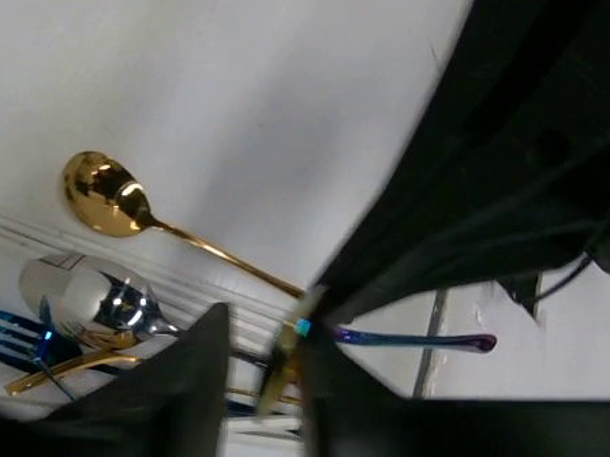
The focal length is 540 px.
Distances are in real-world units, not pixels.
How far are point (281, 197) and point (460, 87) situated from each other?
24.3cm

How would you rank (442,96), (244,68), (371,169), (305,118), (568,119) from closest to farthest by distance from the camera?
(568,119) → (442,96) → (244,68) → (305,118) → (371,169)

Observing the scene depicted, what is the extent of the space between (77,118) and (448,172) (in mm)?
228

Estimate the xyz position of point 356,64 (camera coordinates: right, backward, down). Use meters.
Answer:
(0.041, -0.443, -0.132)

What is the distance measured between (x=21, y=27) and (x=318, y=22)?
0.22 meters

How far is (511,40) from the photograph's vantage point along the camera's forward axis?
113 mm

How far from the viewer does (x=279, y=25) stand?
39.8cm

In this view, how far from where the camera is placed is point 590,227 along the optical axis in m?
0.14

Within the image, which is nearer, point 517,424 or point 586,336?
point 517,424

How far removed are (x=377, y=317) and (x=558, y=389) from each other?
24.2cm

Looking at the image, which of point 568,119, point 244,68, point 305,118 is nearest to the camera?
point 568,119

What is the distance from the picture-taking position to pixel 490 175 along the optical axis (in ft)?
0.40

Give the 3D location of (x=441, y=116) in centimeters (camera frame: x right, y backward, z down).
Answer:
(3.2, -12.9, -2.6)

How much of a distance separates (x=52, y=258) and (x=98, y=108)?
90 mm

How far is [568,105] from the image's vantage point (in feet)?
0.35

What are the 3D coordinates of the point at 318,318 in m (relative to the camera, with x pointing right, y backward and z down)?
(0.003, -0.134, 0.023)

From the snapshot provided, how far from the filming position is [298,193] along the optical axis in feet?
1.22

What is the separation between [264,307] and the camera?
33.2 centimetres

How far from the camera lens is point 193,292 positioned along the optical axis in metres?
0.30

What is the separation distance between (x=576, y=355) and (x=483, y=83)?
1.680ft

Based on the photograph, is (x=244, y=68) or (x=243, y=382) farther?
(x=244, y=68)

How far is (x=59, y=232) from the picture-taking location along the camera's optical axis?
26.7 cm
